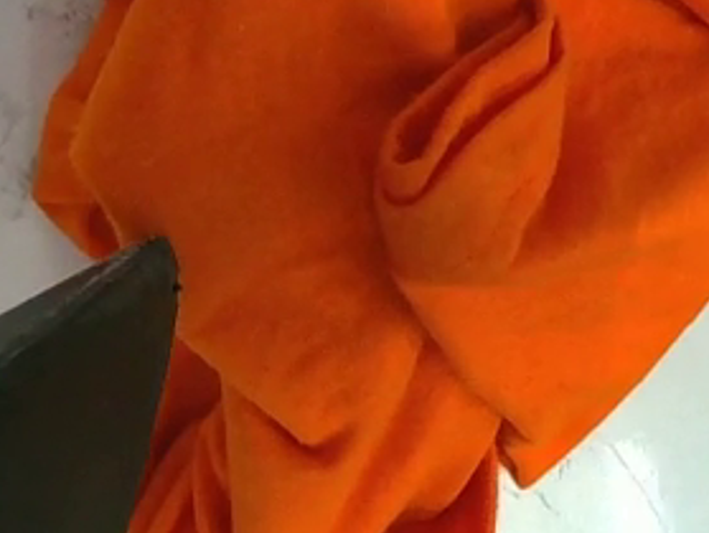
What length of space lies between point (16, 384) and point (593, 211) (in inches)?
4.69

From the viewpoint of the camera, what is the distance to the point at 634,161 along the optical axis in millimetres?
207

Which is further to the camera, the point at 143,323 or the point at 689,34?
the point at 689,34

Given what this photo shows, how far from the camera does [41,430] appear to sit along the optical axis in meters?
0.11

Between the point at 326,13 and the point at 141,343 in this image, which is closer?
the point at 141,343

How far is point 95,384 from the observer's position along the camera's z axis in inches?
4.88

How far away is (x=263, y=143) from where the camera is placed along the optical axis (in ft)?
0.55

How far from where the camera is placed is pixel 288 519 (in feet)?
0.66

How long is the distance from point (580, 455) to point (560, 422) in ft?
0.23

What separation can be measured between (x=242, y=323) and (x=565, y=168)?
7.2 cm

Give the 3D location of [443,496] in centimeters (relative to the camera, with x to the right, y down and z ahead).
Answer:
(2.1, 5.3, 23.8)

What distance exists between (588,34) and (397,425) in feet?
0.34

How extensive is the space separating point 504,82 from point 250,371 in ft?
0.22

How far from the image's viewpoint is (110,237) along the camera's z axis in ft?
0.69

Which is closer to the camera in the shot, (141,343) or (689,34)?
(141,343)

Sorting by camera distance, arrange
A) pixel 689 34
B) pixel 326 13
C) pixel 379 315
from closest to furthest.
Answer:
pixel 326 13, pixel 379 315, pixel 689 34

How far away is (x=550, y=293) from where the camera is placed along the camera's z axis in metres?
0.19

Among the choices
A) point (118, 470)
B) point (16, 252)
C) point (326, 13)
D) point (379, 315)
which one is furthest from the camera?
point (16, 252)

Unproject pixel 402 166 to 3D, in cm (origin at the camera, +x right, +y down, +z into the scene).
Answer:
(0.8, -1.6, 15.8)

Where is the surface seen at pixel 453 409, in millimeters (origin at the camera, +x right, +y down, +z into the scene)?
(21, 30, 213)

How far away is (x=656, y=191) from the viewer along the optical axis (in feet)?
0.67

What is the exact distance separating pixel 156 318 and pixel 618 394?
0.417 ft

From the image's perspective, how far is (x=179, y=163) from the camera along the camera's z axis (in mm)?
165
